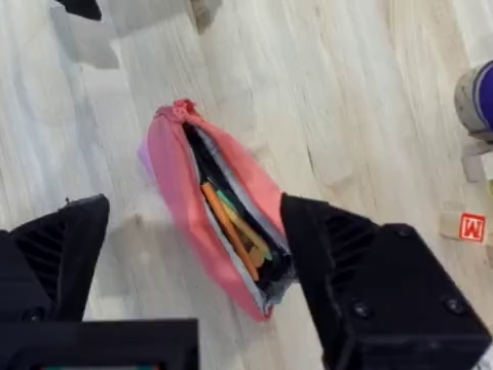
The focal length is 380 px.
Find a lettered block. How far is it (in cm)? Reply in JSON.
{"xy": [472, 225], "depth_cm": 41.9}
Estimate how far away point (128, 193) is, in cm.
41.6
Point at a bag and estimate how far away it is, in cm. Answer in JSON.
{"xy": [173, 170], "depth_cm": 34.6}
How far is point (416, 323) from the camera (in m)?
0.123
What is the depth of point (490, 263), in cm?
45.1
